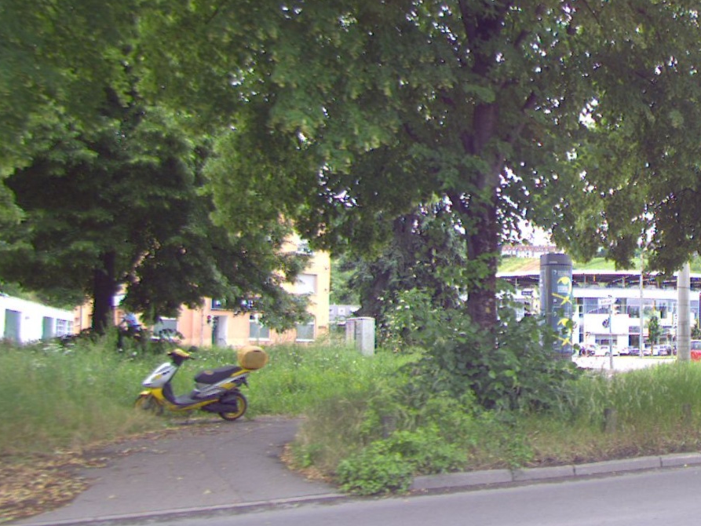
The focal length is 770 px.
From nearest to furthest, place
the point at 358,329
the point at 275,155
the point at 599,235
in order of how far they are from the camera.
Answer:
the point at 275,155 → the point at 599,235 → the point at 358,329

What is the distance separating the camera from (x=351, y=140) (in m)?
8.84

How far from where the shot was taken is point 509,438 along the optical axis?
28.6ft

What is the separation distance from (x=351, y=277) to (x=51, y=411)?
19.3 metres

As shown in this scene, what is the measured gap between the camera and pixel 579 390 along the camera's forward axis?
33.3 ft

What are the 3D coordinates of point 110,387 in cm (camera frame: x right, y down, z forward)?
(-373, 194, 1336)

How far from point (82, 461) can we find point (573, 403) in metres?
5.97

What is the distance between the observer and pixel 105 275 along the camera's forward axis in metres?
22.5

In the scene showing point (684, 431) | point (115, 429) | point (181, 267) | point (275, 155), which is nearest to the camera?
point (684, 431)

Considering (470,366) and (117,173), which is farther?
(117,173)

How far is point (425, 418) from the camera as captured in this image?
8.79 m

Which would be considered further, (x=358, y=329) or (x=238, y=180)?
(x=358, y=329)

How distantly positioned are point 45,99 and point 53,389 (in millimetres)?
3718

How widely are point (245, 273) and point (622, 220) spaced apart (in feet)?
39.1

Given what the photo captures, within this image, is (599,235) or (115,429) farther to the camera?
(599,235)

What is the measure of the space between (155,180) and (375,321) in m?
11.8

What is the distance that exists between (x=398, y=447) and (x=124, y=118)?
43.6 feet

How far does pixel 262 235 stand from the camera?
23.4 m

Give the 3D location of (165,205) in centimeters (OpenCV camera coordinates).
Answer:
(-414, -124, 1941)

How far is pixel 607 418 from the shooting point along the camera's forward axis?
9.33m

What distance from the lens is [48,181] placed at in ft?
64.3

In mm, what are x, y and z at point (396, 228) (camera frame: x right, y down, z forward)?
(1799, -1222, 29269)

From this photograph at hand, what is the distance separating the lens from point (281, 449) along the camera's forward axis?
9.61m
